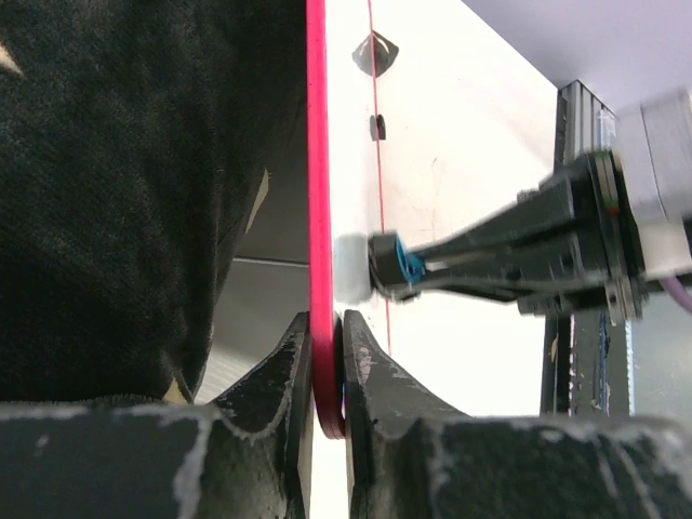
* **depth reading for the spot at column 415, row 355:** 44.4 cm
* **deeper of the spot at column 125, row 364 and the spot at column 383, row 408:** the spot at column 125, row 364
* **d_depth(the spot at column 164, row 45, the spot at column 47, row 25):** 3.1 cm
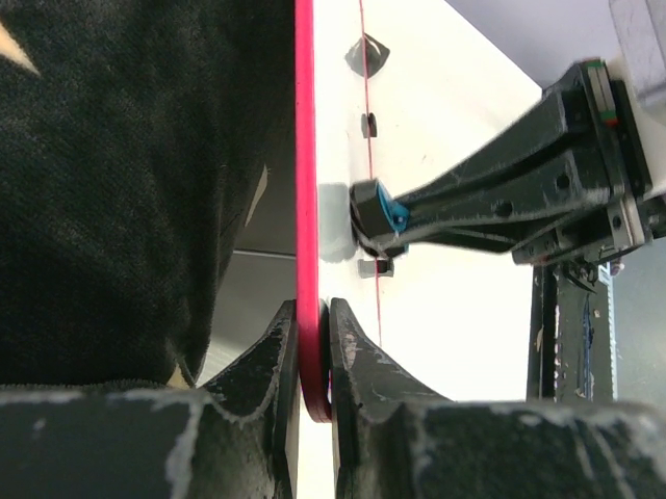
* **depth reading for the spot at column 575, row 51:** 78.5 cm
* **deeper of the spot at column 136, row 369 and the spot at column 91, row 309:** the spot at column 136, row 369
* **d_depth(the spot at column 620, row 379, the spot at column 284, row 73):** 37.7 cm
